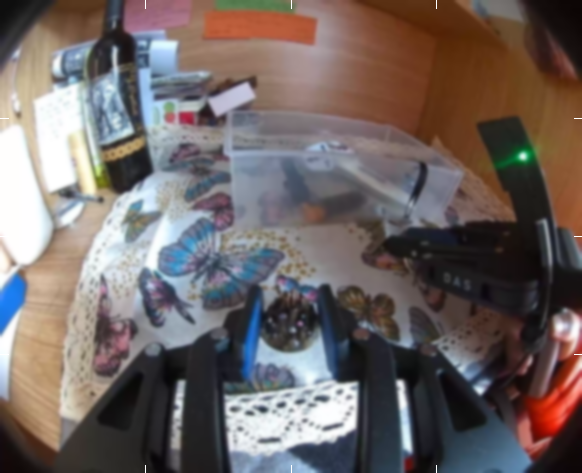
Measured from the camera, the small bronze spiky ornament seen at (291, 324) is 0.102 m away.
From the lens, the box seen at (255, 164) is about 0.149 m away.
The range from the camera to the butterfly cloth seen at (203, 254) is 0.164 m.
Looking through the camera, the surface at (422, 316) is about 0.139 m away.
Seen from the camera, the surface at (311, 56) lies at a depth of 0.326 m.
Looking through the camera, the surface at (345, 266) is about 0.173 m away.
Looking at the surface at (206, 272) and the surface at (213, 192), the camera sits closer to the surface at (206, 272).
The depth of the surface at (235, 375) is 0.064 m.
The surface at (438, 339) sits 0.123 m from the camera.
